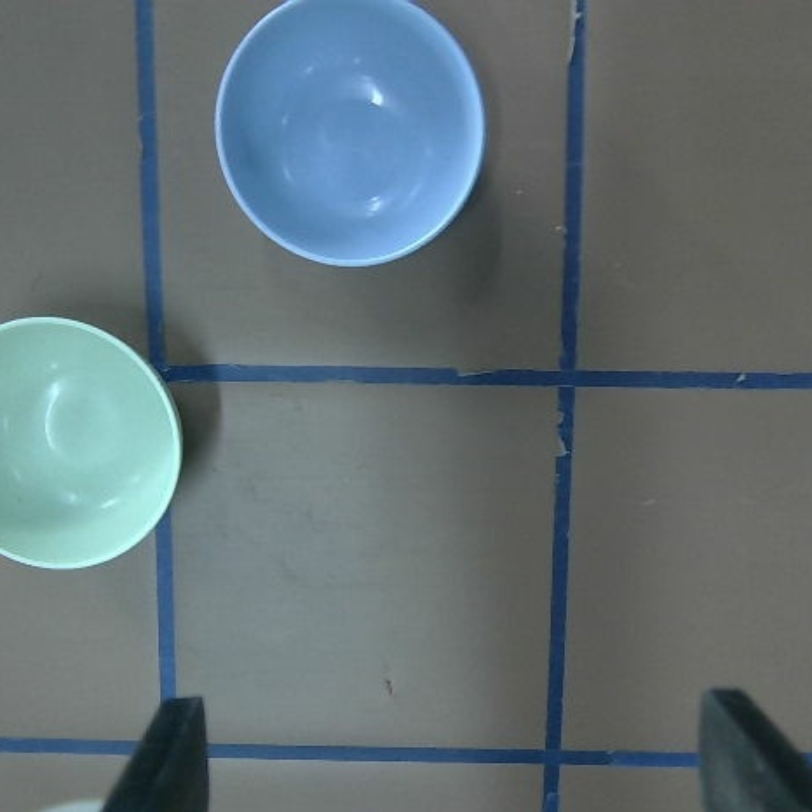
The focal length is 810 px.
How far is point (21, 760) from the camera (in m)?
0.51
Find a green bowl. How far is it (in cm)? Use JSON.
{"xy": [54, 441], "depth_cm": 46.9}
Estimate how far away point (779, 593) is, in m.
0.49
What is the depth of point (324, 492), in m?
0.48
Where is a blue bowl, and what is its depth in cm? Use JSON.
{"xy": [349, 128], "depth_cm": 44.5}
